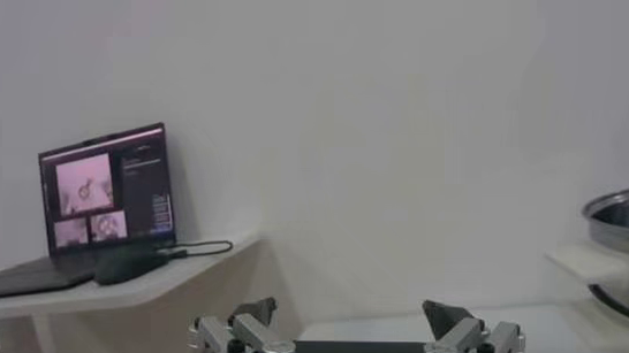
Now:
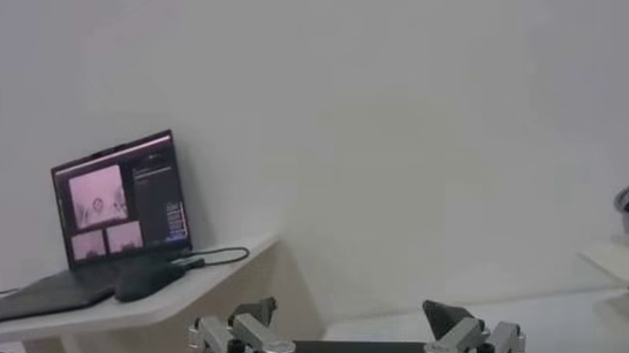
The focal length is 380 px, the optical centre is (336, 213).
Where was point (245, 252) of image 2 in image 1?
[229, 245]
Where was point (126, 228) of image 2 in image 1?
[110, 217]
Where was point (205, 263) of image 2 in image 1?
[188, 254]
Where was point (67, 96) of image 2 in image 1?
[61, 82]
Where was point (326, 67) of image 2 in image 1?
[320, 71]
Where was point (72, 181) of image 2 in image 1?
[58, 167]
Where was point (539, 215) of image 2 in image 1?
[517, 226]
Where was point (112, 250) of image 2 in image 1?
[95, 238]
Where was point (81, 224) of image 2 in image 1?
[65, 211]
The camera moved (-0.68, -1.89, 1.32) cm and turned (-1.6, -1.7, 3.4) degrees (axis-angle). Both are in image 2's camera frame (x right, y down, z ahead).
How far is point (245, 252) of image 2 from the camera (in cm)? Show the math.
In image 1: (229, 245)
Lens distortion: small
With the camera's turn undone = (229, 245) rotated by (1.6, 1.7, -3.4) degrees = (243, 240)
Shift in y = 240 - 252 = -12 px
Pixels from centre = 240 - 213 = 27 px
Depth = (focal length * move down - pixels from centre * move ahead) / shift = (380 * (-1.89) - 27 * 1.32) / (-12) = (-718.2 - 35.64) / (-12) = -753.84 / (-12) = 62.8 cm
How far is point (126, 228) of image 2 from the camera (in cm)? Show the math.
In image 1: (110, 217)
Lens distortion: small
With the camera's turn undone = (110, 217) rotated by (1.6, 1.7, -3.4) degrees = (125, 219)
Shift in y = 219 - 228 = -9 px, too small to triangulate
Estimated depth: about 83.7 cm
